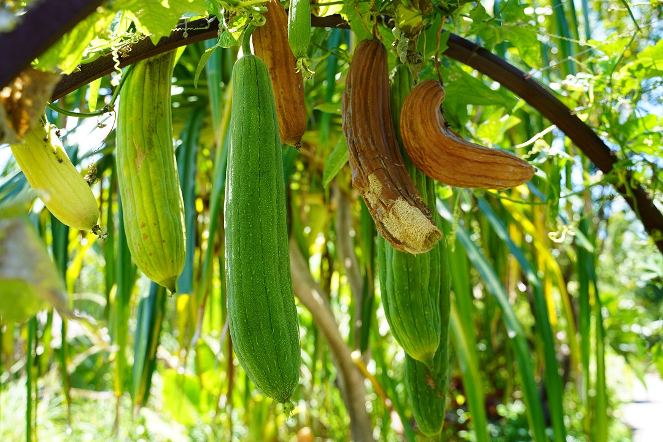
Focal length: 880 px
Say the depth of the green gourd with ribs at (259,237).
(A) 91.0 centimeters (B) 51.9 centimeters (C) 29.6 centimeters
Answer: (A) 91.0 centimeters
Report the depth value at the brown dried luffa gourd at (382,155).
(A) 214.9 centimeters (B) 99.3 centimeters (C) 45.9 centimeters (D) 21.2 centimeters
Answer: (B) 99.3 centimeters
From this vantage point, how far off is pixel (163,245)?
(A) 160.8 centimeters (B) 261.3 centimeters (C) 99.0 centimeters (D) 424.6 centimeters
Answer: (C) 99.0 centimeters
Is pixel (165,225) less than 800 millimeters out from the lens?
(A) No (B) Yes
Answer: (A) No
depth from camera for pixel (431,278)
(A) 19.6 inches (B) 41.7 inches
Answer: (B) 41.7 inches
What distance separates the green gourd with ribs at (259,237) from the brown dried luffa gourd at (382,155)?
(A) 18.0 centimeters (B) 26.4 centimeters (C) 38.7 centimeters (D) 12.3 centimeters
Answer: (A) 18.0 centimeters
